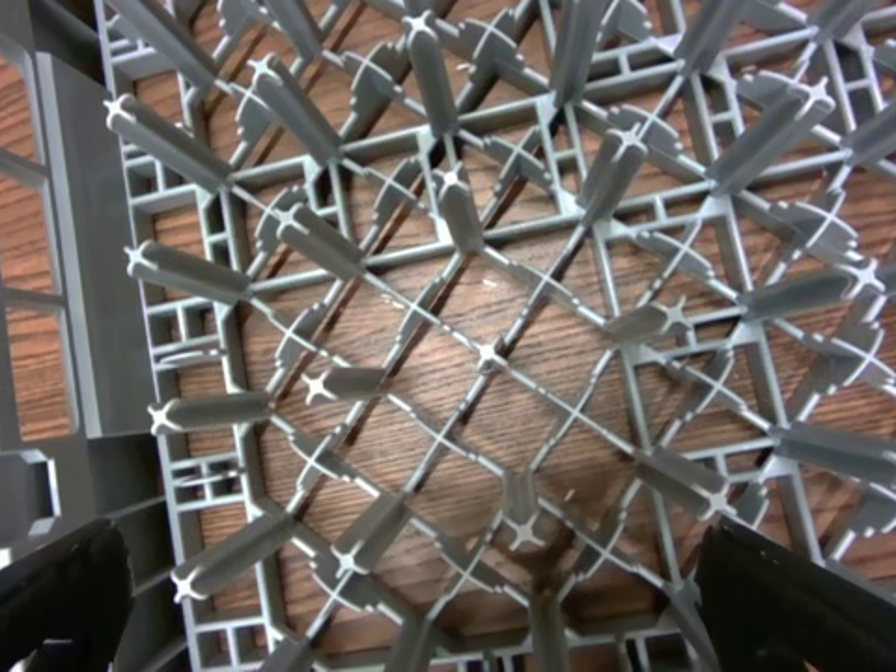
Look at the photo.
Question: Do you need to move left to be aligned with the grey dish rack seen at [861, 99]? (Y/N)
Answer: N.

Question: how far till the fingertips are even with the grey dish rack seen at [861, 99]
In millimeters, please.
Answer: The grey dish rack seen at [861, 99] is 186 millimeters ahead.

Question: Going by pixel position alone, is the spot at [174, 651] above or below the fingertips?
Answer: In the image, the spot at [174, 651] is below the fingertips.

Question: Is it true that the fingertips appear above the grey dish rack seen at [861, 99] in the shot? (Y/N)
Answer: N.

